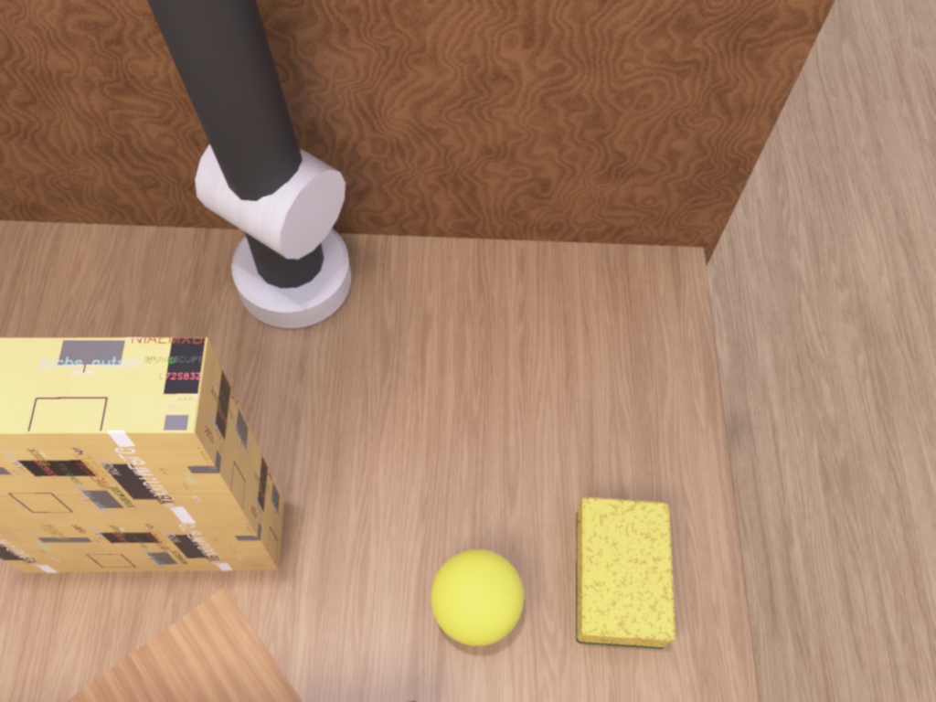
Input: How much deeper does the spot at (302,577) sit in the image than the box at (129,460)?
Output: Roughly 20.2 cm
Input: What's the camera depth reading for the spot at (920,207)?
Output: Roughly 184.5 cm
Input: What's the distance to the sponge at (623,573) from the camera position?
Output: Roughly 64.6 cm
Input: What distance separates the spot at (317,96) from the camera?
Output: Roughly 66.9 cm
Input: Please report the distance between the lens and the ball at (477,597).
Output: Roughly 60.4 cm
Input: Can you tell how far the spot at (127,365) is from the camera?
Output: Roughly 45.5 cm
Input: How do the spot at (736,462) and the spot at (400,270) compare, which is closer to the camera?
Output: The spot at (400,270)
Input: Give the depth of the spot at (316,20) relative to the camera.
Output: Roughly 60.6 cm
